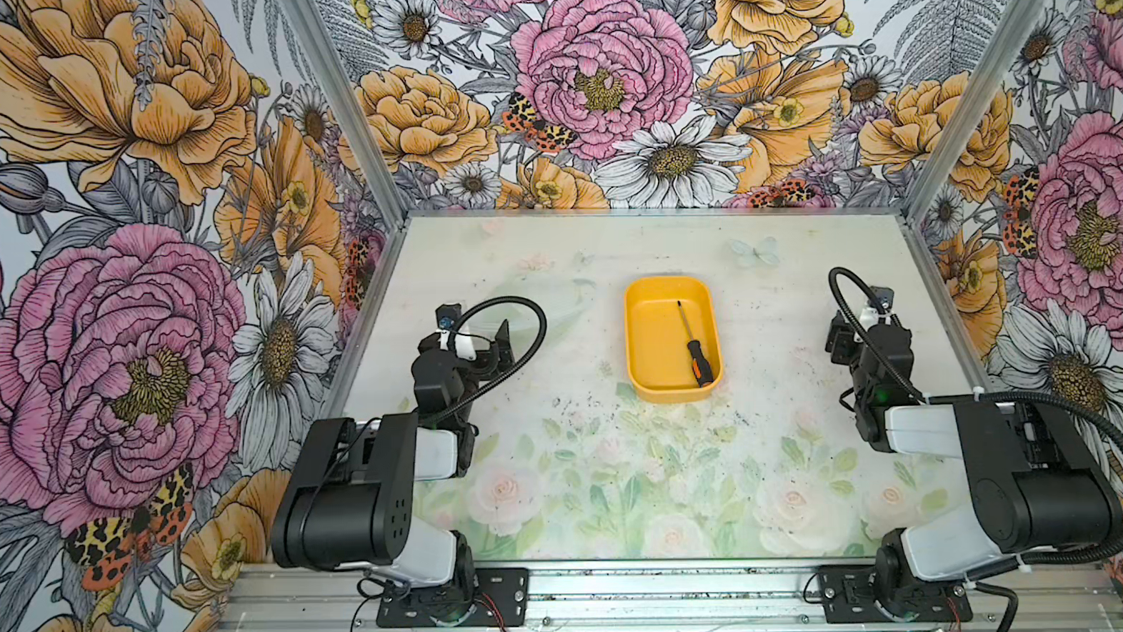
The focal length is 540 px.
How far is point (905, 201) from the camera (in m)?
1.269
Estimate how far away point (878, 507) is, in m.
0.840
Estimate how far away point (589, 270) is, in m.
1.145
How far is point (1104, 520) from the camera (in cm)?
45.2
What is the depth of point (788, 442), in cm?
89.9
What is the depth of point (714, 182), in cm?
122.3
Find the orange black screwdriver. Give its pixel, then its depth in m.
(704, 377), 0.945 m
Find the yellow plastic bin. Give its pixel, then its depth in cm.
(659, 362), 98.4 cm
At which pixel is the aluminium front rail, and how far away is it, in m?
(561, 598), 0.766 m
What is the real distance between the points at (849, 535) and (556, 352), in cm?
56.9
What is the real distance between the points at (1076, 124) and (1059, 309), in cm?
28.8
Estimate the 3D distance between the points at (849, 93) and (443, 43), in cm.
76.5
